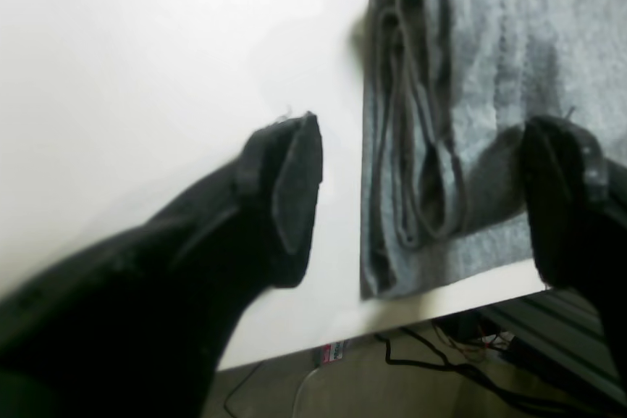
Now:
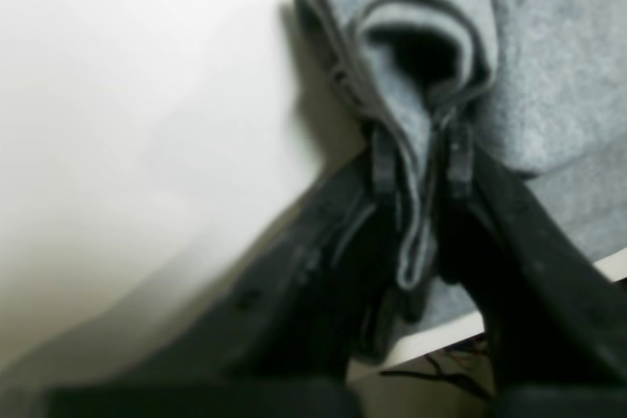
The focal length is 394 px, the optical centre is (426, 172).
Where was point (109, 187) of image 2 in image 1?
[235, 129]
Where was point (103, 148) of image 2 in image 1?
[234, 96]
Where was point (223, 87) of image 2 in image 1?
[327, 55]
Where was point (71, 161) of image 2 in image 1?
[210, 104]
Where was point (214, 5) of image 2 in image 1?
out of view
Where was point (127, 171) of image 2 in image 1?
[249, 117]
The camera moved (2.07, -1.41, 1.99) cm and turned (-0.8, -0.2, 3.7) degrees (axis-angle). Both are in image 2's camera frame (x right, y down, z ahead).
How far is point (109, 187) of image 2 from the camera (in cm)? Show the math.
In image 1: (235, 129)
Lens distortion: small
With the camera's turn undone = (235, 129) rotated by (0.8, 0.2, -3.7) degrees = (234, 136)
Shift in x = 234 - 109 = 125 px
Pixels from centre = 234 - 426 = -192 px
Depth = (focal length * move right - pixels from centre * move ahead) / shift = (394 * 2.07 - (-192) * 1.99) / 125 = (815.58 - (-382.08)) / 125 = 1197.66 / 125 = 9.6 cm
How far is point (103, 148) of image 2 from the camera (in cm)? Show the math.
In image 1: (234, 96)
Lens distortion: small
With the camera's turn undone = (234, 96) rotated by (0.8, 0.2, -3.7) degrees = (231, 103)
Shift in x = 231 - 103 = 128 px
Pixels from centre = 231 - 426 = -195 px
Depth = (focal length * move right - pixels from centre * move ahead) / shift = (394 * 2.07 - (-195) * 1.99) / 128 = (815.58 - (-388.05)) / 128 = 1203.63 / 128 = 9.4 cm
